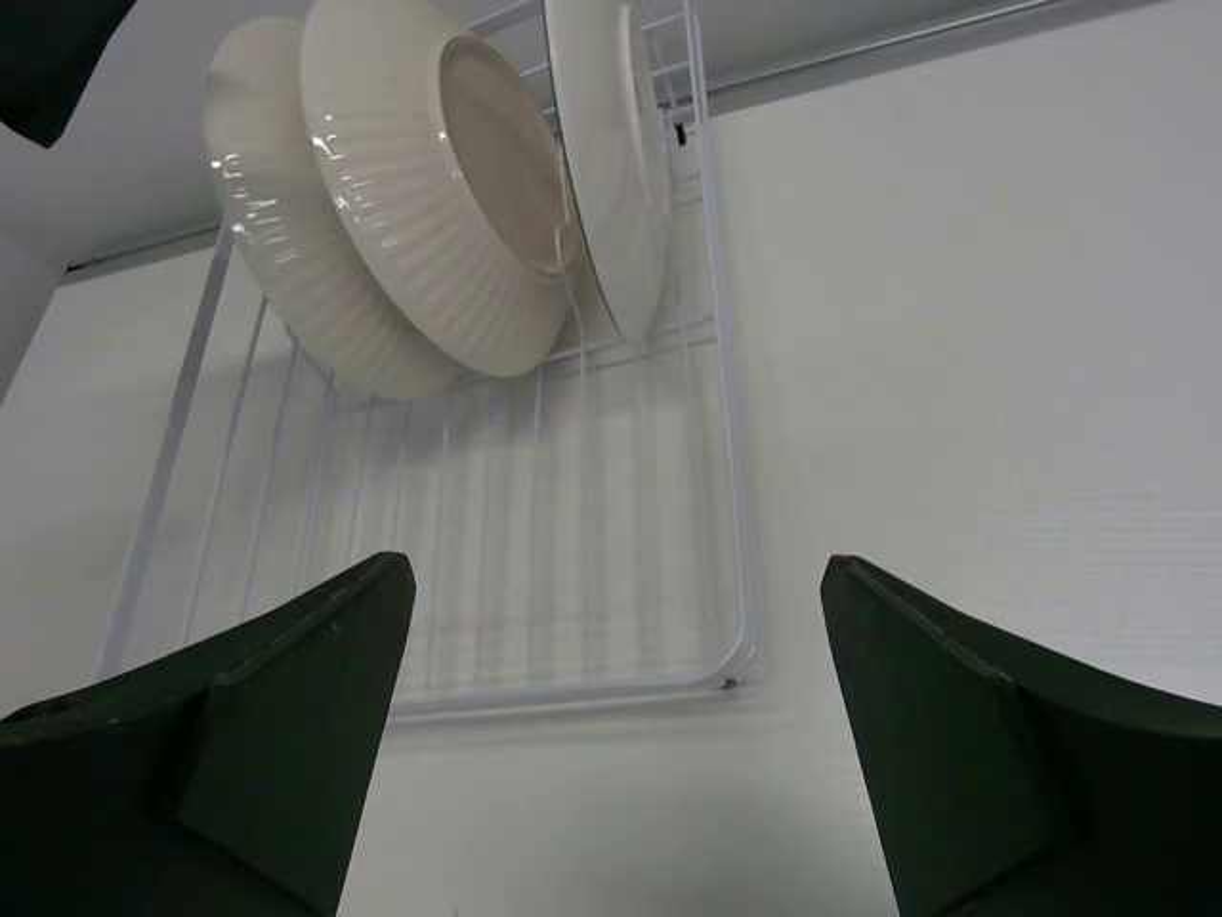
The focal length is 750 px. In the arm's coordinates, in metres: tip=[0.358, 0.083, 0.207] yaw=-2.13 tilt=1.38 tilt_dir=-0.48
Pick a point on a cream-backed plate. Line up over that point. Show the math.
Cream-backed plate: pixel (291, 237)
Where the gripper would land: (814, 743)
Gap right in the picture ~ -0.177 m
Gap up in the picture ~ 0.205 m
Picture right, in the arm's axes = (cos(yaw), sin(yaw)) = (cos(-2.13), sin(-2.13)) = (-0.531, -0.848)
Picture up, in the arm's axes = (-sin(yaw), cos(yaw)) = (0.848, -0.531)
Move = gap right * picture right + gap up * picture up = -0.177 * (-0.531, -0.848) + 0.205 * (0.848, -0.531) = (0.268, 0.041) m
Goal = tip + move = (0.358, 0.083) + (0.268, 0.041) = (0.626, 0.124) m
Distance to move = sqrt(0.268**2 + 0.041**2) = 0.271 m
Lined up to begin with (within 0.02 m)? 0.271 >= 0.02, so no
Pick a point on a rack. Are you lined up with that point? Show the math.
Rack: pixel (562, 505)
Where the gripper would land: (814, 743)
Gap right in the picture ~ -0.123 m
Gap up in the picture ~ 0.136 m
Picture right, in the arm's axes = (cos(yaw), sin(yaw)) = (cos(-2.13), sin(-2.13)) = (-0.531, -0.848)
Picture up, in the arm's axes = (-sin(yaw), cos(yaw)) = (0.848, -0.531)
Move = gap right * picture right + gap up * picture up = -0.123 * (-0.531, -0.848) + 0.136 * (0.848, -0.531) = (0.181, 0.032) m
Goal = tip + move = (0.358, 0.083) + (0.181, 0.032) = (0.539, 0.115) m
Distance to move = sqrt(0.181**2 + 0.032**2) = 0.184 m
Lined up (within 0.02 m)? 0.184 >= 0.02, so no
